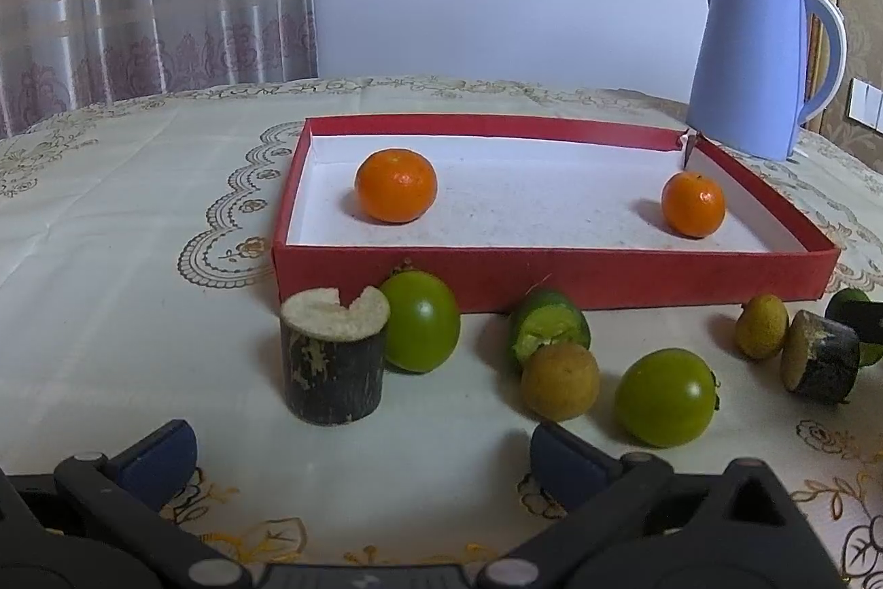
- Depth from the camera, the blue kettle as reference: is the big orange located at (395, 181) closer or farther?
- closer
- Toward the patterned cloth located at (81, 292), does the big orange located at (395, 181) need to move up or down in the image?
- down
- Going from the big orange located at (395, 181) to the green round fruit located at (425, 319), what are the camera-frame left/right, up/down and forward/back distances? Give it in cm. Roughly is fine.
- 0 centimeters right; 7 centimeters down; 9 centimeters back
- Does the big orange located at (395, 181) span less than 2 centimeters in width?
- no
